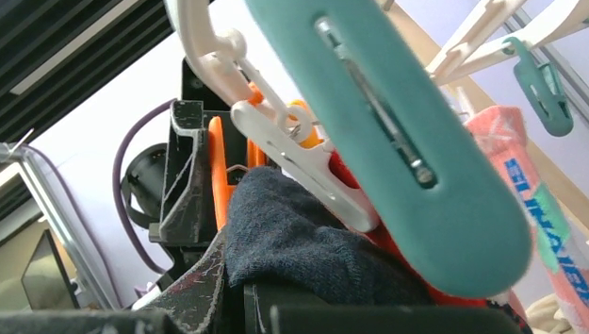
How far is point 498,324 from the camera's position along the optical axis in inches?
1.38

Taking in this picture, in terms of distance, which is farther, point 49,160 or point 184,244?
point 49,160

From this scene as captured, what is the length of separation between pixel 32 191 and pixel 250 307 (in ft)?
3.328

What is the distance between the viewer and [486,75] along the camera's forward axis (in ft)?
2.674

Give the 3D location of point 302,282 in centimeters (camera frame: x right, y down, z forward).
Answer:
(0.2, 2.5, 8.8)

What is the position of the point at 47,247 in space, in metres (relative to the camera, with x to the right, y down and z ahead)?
(-0.520, 0.170, 0.805)

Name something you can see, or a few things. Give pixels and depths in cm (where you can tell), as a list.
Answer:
- navy sock (299, 234): 10.0 cm
- red sock (386, 241)
- teal peg (384, 107)

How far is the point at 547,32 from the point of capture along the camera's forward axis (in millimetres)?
252

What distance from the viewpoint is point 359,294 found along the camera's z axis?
0.299 ft

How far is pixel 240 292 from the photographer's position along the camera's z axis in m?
0.091

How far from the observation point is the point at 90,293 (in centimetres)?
83.6

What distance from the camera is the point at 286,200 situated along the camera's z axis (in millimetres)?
116

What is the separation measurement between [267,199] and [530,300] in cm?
84.2

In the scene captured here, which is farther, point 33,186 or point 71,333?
point 33,186

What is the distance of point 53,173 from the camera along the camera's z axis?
913 millimetres

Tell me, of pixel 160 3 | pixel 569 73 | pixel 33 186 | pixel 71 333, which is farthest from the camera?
pixel 160 3

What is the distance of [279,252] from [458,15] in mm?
846

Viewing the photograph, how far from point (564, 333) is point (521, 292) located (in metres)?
0.115
